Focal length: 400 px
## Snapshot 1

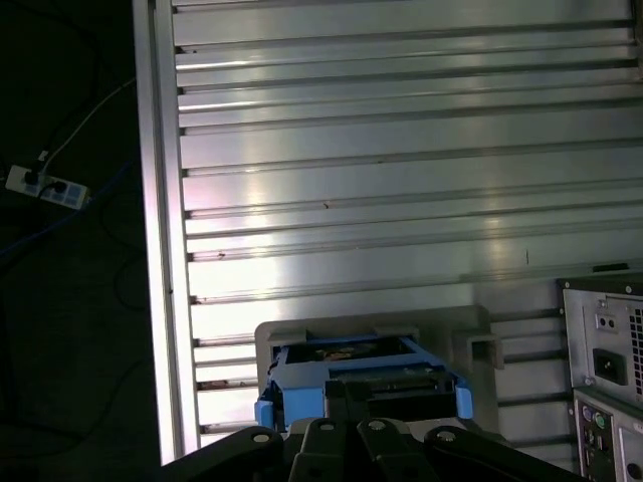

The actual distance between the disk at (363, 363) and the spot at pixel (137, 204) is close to 111.3 cm.
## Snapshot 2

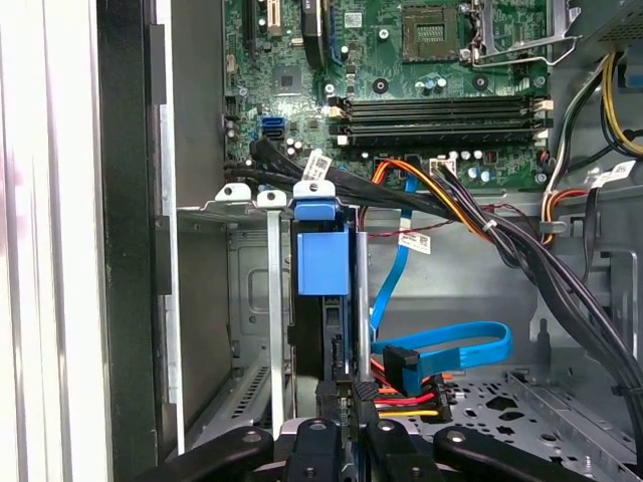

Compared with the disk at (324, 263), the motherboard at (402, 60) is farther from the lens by 13.4 cm.
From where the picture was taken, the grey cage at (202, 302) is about 25.3 cm away.
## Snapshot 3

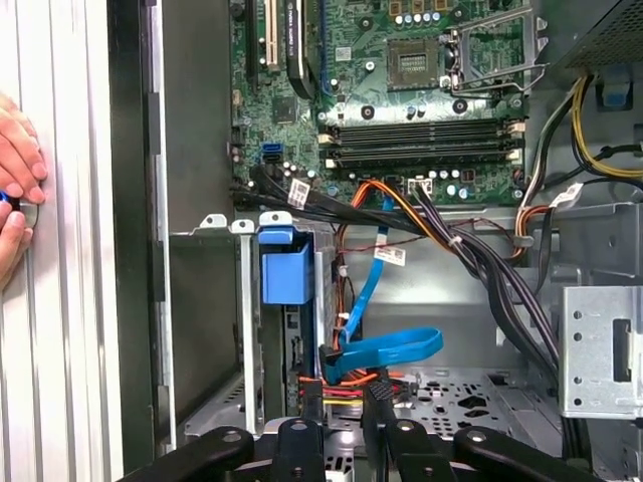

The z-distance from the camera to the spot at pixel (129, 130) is 20.1 cm.
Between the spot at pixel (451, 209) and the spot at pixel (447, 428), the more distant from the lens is the spot at pixel (451, 209).
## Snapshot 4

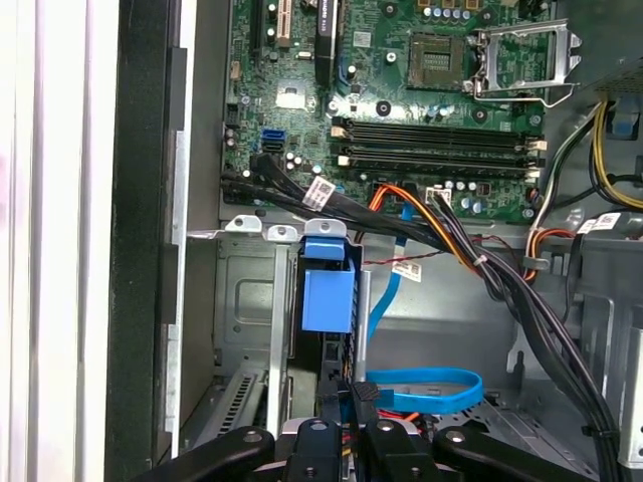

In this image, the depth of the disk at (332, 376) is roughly 17.7 cm.
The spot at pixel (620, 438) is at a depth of 17.6 cm.
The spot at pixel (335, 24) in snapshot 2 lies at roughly 30.5 cm from the camera.
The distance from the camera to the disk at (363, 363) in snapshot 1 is 25.6 cm.
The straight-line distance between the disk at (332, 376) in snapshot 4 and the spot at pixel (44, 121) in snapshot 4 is 31.6 cm.
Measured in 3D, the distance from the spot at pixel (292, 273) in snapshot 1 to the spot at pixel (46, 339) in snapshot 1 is 113.6 cm.
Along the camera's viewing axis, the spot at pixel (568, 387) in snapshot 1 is 37.4 cm out.
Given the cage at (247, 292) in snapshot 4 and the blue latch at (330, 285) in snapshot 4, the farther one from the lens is the cage.
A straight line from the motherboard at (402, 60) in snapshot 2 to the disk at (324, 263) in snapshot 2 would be 21.0 cm long.
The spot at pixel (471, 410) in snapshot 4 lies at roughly 31.3 cm from the camera.
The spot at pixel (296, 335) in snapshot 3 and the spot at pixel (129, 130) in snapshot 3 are 13.7 cm apart.
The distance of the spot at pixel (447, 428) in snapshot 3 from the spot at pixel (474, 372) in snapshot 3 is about 9.8 cm.
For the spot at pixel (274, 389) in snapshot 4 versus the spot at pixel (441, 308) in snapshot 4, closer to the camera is the spot at pixel (274, 389) in snapshot 4.
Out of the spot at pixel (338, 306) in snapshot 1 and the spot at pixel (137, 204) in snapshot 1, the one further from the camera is the spot at pixel (137, 204) in snapshot 1.
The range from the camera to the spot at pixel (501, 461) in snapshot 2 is 9.0 cm.
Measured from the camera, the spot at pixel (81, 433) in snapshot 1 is 115.8 cm away.
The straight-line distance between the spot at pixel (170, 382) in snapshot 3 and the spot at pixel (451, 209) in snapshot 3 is 25.0 cm.
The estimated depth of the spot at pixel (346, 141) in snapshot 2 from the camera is 28.7 cm.
